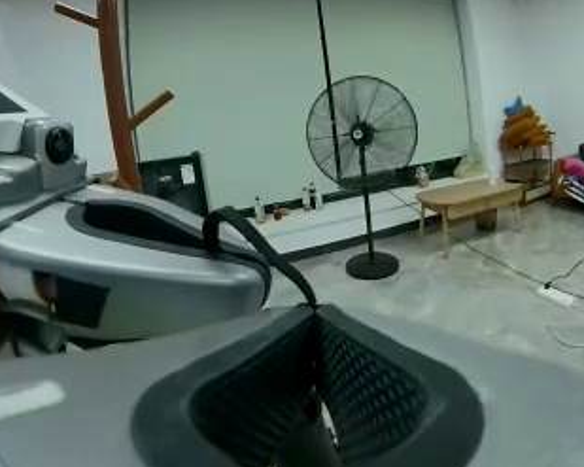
**Which has the larger depth value, the coat stand at (110, 34) or pixel (72, 93)?**
Pixel (72, 93).

**If I drew a straight line from the coat stand at (110, 34) to pixel (358, 34), how long would it be (cm)? Round it. Don't use digits.**
Two hundred fifty-one centimetres.

**What is the distance between pixel (284, 150) and pixel (271, 148), measured point to point (cm)? Round it. Don't use digits.**
Eleven centimetres.

**What's the distance to pixel (284, 150) from the camera position (cm)? Round it. Don't use digits.**
Two hundred thirty-four centimetres.

